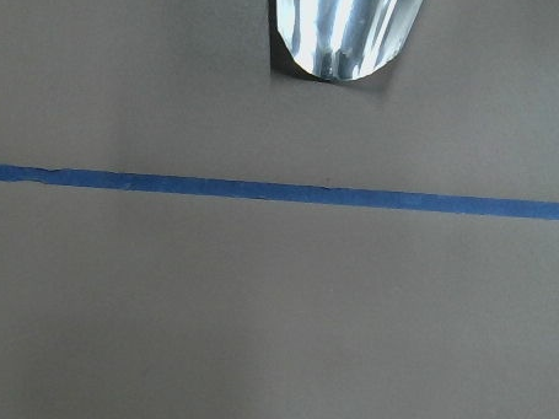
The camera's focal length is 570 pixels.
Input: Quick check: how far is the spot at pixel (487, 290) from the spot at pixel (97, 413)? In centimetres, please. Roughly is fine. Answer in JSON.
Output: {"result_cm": 24}
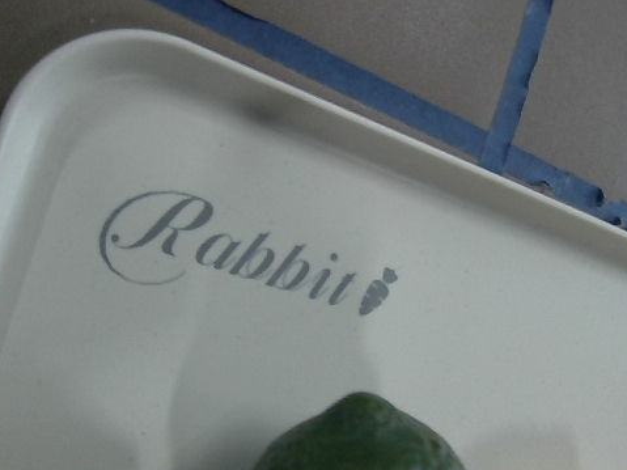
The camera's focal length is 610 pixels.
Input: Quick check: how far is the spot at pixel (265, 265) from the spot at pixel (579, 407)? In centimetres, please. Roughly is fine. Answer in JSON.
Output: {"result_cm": 13}
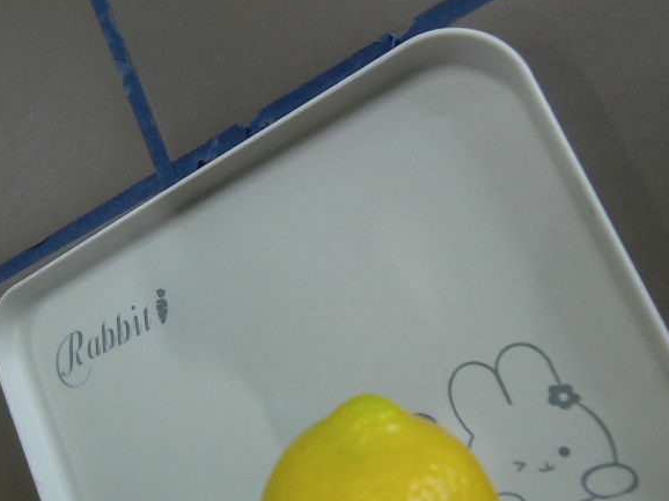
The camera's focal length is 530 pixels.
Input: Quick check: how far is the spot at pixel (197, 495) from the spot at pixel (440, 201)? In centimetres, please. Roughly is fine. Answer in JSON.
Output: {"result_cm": 19}
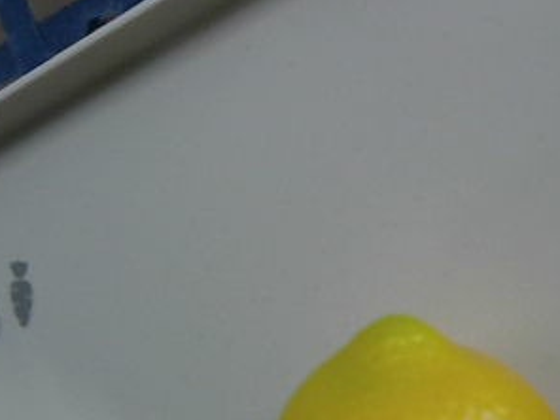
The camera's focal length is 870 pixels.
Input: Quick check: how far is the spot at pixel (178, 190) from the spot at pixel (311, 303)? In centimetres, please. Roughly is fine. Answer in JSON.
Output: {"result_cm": 4}
